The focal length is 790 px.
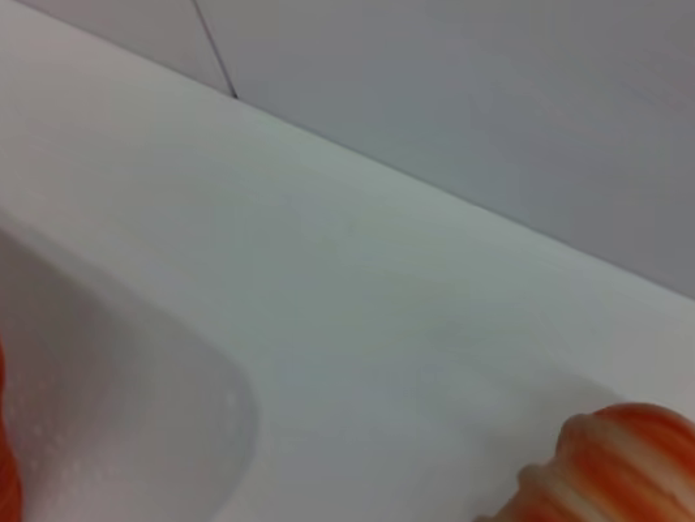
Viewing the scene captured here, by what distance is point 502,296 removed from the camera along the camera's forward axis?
295 mm

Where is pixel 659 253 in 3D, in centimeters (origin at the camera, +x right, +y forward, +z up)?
(10.7, 26.9, 0.2)

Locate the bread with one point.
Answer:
(625,497)

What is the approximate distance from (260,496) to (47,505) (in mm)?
77

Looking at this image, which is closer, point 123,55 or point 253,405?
point 253,405

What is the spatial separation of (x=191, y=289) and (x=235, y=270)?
0.019 meters

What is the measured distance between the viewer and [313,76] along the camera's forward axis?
31.9cm

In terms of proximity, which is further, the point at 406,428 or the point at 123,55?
the point at 123,55

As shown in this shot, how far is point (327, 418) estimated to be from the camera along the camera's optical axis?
282mm

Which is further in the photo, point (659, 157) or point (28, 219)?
point (28, 219)

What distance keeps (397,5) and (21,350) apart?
200 mm

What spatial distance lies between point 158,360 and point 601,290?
0.558 feet

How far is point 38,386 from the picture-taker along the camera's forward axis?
0.312 m

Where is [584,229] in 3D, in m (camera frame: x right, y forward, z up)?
(0.086, 0.285, 0.012)

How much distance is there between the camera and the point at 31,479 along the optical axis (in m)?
0.290

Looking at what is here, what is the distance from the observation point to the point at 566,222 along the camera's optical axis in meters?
0.289

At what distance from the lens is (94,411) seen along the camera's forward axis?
30.1cm

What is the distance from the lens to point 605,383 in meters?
0.269
